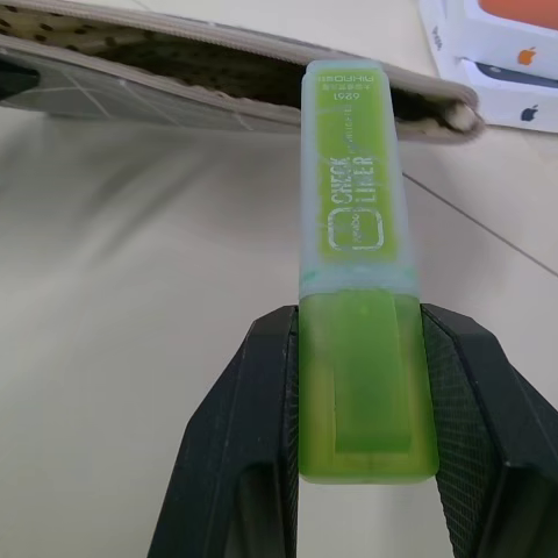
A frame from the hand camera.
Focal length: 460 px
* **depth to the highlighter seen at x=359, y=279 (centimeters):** 9.1
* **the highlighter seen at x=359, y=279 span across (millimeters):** 24
